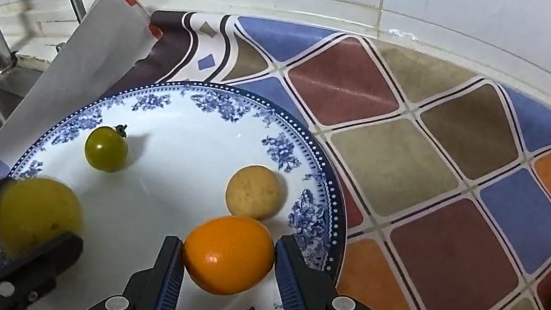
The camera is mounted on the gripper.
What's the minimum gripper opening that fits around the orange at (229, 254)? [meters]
0.034 metres
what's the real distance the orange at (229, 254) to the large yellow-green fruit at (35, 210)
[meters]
0.096 metres
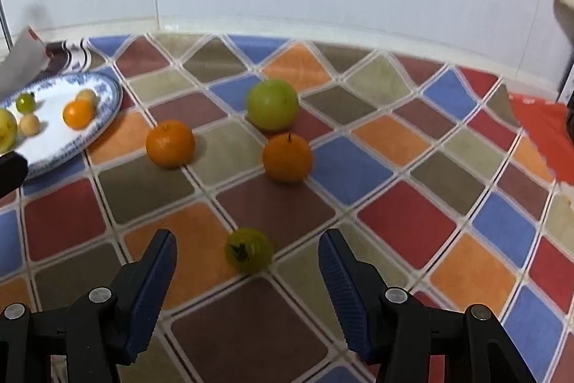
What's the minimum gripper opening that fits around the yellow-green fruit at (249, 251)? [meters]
0.029 metres
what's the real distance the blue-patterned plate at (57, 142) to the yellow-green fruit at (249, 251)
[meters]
0.236 metres
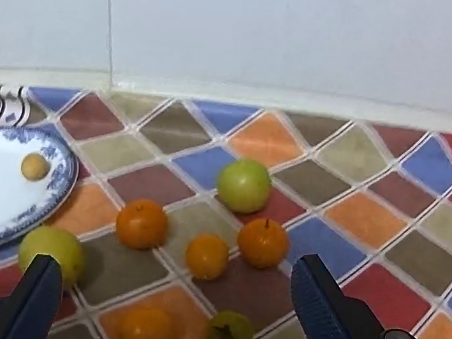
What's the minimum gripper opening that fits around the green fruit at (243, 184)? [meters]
0.049 metres
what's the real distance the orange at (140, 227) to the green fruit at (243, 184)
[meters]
0.099 metres
